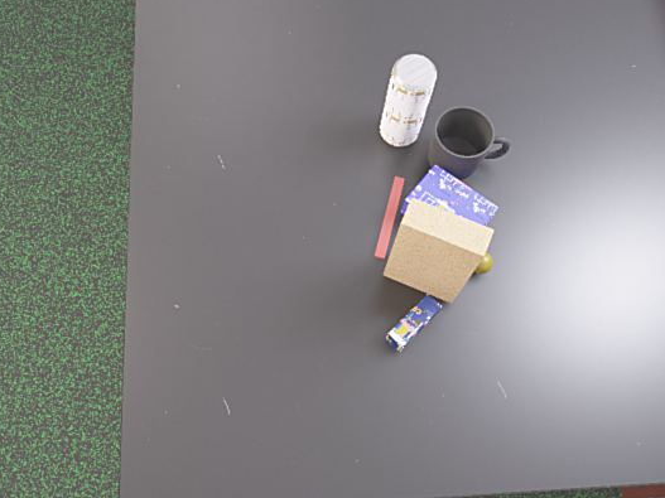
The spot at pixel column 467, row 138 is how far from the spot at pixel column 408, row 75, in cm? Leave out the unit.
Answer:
16
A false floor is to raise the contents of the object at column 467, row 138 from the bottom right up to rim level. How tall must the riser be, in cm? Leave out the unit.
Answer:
6
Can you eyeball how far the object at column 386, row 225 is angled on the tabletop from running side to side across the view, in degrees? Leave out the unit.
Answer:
75
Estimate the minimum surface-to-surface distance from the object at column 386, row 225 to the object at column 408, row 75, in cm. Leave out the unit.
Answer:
5
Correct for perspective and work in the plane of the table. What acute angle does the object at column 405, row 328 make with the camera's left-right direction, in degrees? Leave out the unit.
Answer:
46
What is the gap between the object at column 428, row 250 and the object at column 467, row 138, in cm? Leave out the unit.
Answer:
13
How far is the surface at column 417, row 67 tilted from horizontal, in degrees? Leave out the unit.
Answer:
0
